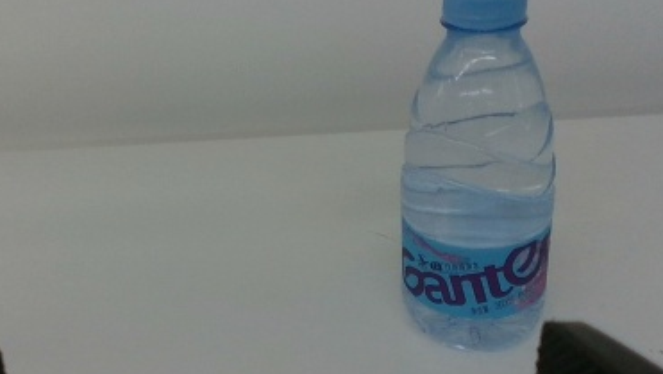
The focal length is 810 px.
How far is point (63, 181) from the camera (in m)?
0.57
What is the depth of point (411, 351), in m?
0.39
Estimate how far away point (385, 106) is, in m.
0.65
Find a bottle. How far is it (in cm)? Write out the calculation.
Pixel: (478, 178)
Edges: (406, 157), (554, 165)
Size in pixels = √((554 − 406)² + (165 − 157)²) = 148 px
Actual size ≈ 6.0 cm
Depth = focal length × actual size ÷ size in pixels = 810 × 6.0 ÷ 148 = 32.8 cm
